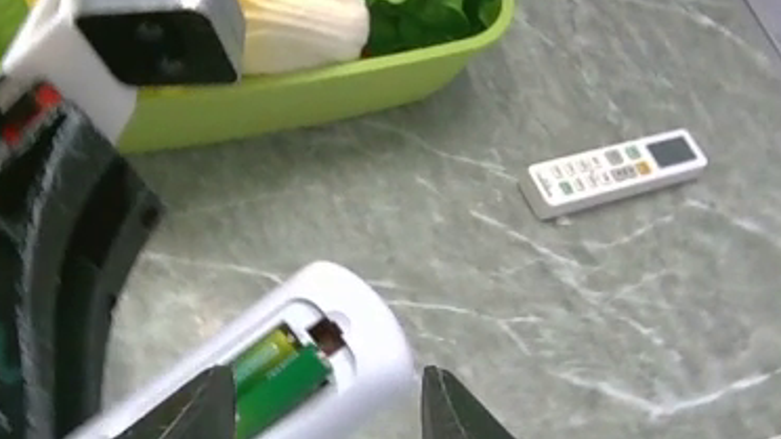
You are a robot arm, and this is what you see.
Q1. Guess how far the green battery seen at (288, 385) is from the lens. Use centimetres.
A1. About 21 centimetres

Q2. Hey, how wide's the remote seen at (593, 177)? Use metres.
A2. About 0.04 metres

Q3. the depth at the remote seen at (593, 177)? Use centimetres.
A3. About 58 centimetres

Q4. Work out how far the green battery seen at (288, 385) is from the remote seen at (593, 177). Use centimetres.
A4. About 42 centimetres

